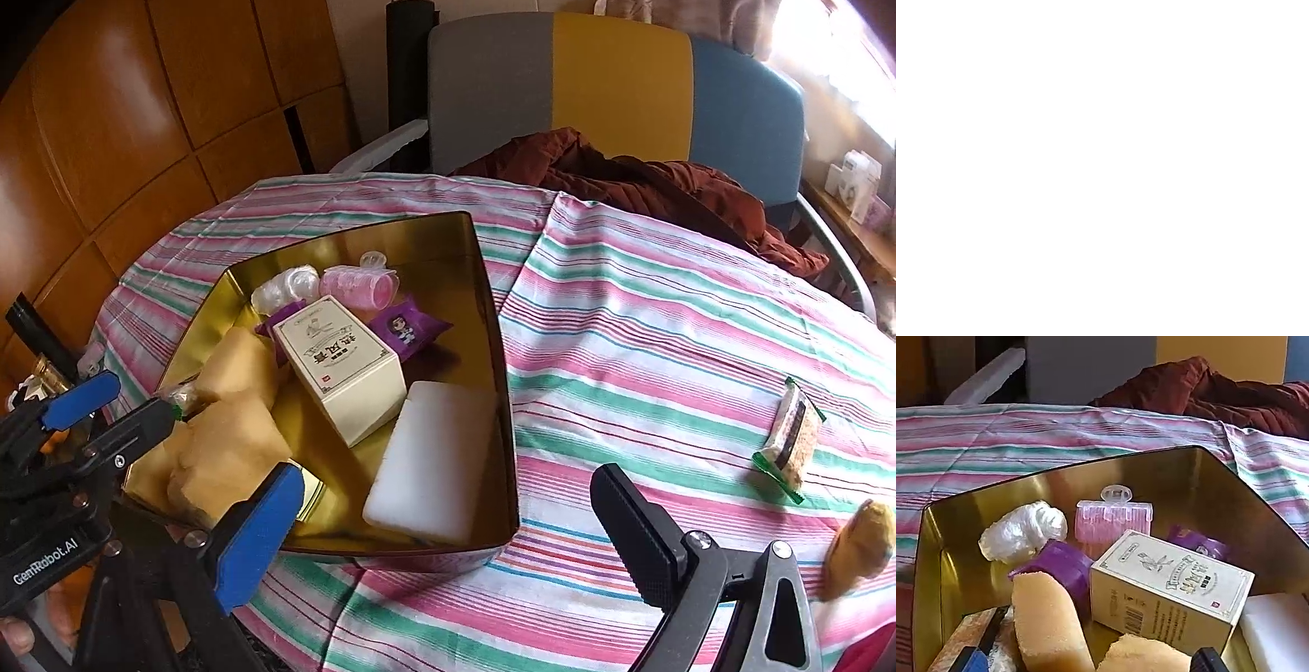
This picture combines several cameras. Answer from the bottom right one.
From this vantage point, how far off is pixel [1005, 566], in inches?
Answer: Somewhere near 12.0 inches.
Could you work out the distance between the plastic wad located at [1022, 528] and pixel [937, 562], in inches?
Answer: approx 3.3 inches
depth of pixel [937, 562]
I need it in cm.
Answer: Its depth is about 29.5 centimeters.
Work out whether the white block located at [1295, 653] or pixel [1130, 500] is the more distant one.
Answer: Pixel [1130, 500].
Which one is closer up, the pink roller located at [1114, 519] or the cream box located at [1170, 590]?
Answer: The cream box is in front.
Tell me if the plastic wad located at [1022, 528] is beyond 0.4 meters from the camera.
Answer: no
